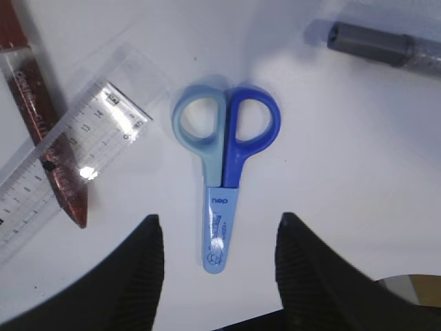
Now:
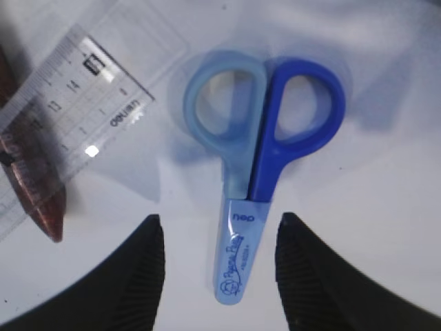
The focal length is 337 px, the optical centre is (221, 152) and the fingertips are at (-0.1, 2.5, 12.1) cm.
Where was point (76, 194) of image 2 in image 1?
[96, 192]
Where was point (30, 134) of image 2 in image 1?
[68, 147]
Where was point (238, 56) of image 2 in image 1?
[206, 88]
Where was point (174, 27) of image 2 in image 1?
[163, 71]
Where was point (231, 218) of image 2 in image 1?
[210, 201]
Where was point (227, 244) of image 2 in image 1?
[209, 222]
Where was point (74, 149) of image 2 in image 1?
[97, 157]
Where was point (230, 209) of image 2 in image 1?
[209, 195]
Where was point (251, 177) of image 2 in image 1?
[222, 170]
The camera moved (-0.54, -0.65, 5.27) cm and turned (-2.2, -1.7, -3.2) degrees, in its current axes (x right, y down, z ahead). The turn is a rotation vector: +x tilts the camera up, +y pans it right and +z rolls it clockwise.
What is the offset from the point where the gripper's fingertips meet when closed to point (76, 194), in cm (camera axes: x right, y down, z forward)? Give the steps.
Match in image 1: (96, 192)
Lens distortion: small
With the camera's turn undone = (96, 192) rotated by (2.2, 1.7, 3.2) degrees = (106, 172)
Parallax in x = 106 - 76 = 30 px
Pixels from centre = 106 - 221 = -115 px
Depth = (focal length * move right - pixels from centre * move ahead) / parallax = (337 * (-0.54) - (-115) * 5.27) / 30 = (-181.98 - (-606.05)) / 30 = 424.07 / 30 = 14.1 cm
Right of the camera = (x - centre x) * depth / focal length = (76 - 221) * 14.1 / 337 = -6.1 cm
Down from the camera = (y - centre y) * depth / focal length = (194 - 152) * 14.1 / 337 = 1.8 cm
From the fingertips = (right, down, depth) - fingertips = (-6.1, 1.8, 14.1) - (-0.1, 2.5, 12.1) = (-6.0, -0.7, 2.0) cm
Between the fingers? no
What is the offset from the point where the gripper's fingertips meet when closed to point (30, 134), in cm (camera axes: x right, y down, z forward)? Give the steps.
Match in image 1: (68, 147)
Lens distortion: small
With the camera's turn undone = (68, 147) rotated by (2.2, 1.7, 3.2) degrees = (81, 126)
Parallax in x = 81 - 30 = 51 px
Pixels from centre = 81 - 221 = -140 px
Depth = (focal length * move right - pixels from centre * move ahead) / parallax = (337 * (-0.54) - (-140) * 5.27) / 51 = (-181.98 - (-737.8)) / 51 = 555.82 / 51 = 10.9 cm
Right of the camera = (x - centre x) * depth / focal length = (30 - 221) * 10.9 / 337 = -6.2 cm
Down from the camera = (y - centre y) * depth / focal length = (134 - 152) * 10.9 / 337 = -0.6 cm
From the fingertips = (right, down, depth) - fingertips = (-6.2, -0.6, 10.9) - (-0.1, 2.5, 12.1) = (-6.1, -3.1, -1.2) cm
Between the fingers? no
